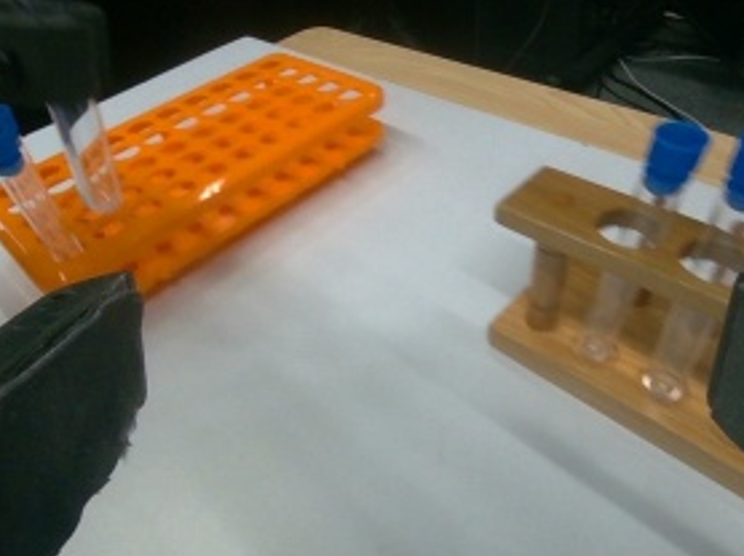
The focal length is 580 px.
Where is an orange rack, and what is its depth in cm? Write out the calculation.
Position in the image: (223, 156)
Edge pixels: (19, 264), (382, 92)
Size in the image = sqrt((382 - 19)**2 + (264 - 92)**2) = 402 px
Actual size ~ 23.8 cm
Distance = focal length * actual size / size in the image = 580 * 23.8 / 402 = 34.3 cm
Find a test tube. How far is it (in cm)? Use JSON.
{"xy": [681, 143], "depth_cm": 17.2}
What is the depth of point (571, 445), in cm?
23.8
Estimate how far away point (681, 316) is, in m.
0.21
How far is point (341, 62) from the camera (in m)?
0.60
